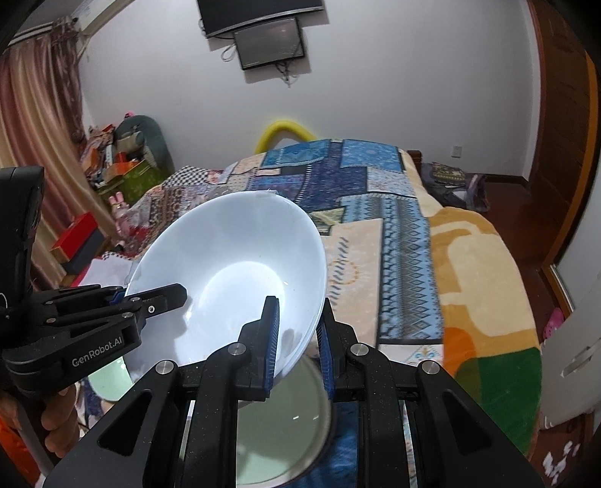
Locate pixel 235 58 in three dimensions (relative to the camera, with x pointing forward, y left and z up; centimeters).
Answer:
(110.5, 40.2, 118.4)

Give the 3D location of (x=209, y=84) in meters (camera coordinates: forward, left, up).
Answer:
(1.221, 0.601, 1.077)

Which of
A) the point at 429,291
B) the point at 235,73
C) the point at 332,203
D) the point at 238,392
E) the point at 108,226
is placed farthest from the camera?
the point at 108,226

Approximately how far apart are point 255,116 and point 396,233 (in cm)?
138.4

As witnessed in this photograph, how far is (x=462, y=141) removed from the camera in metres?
1.32

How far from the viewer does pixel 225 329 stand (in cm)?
15.1

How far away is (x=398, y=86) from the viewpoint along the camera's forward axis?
115.6cm

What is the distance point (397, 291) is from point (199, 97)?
5.479 feet

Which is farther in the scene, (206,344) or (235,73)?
(235,73)

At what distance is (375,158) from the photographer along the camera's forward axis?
686 millimetres

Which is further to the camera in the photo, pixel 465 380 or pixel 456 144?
pixel 456 144

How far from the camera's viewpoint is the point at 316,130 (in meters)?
1.43

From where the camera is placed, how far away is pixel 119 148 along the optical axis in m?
1.28

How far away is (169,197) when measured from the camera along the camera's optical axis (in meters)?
0.94

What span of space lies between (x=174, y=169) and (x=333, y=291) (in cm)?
183.4

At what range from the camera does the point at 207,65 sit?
112.5cm

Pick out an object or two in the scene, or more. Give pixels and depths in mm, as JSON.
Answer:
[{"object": "grey-green stuffed chair", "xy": [145, 140], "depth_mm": 1321}, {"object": "yellow foam arch", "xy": [285, 131], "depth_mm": 1426}]

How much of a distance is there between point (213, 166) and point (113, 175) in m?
0.77
